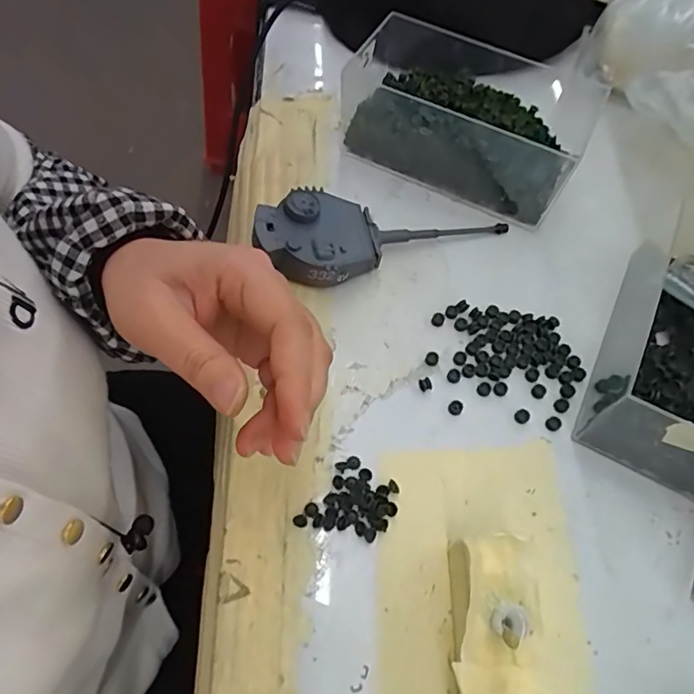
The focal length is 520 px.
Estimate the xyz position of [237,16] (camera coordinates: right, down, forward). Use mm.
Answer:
(-225, -678, 1066)

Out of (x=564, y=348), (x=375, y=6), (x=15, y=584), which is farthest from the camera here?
(x=375, y=6)

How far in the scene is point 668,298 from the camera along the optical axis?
355 mm

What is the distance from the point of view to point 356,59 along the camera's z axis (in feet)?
1.58

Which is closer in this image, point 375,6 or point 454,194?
point 454,194

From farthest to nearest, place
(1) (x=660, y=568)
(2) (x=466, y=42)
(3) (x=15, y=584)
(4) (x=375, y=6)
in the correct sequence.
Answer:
(4) (x=375, y=6) > (2) (x=466, y=42) > (1) (x=660, y=568) > (3) (x=15, y=584)

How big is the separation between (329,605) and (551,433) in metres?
0.17

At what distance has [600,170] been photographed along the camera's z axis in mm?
414

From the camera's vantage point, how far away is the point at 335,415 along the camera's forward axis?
322mm

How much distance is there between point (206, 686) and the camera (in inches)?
10.03

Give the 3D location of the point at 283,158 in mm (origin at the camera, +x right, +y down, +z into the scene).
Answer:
(-51, -153, 420)

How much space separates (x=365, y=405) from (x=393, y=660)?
0.452 ft

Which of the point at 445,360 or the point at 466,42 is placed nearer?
the point at 445,360

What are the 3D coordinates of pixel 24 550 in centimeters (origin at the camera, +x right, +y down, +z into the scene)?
(-12.8, 8.0, 20.6)

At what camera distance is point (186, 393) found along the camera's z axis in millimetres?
545

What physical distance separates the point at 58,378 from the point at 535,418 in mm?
268

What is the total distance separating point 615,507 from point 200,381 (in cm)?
25.3

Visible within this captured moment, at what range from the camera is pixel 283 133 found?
1.430 feet

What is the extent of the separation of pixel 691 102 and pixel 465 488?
29.5cm

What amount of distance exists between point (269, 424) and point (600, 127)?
0.38 m

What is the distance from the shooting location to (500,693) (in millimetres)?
230

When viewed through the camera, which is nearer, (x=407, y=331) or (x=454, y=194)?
(x=407, y=331)

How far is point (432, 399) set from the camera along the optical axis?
0.33m
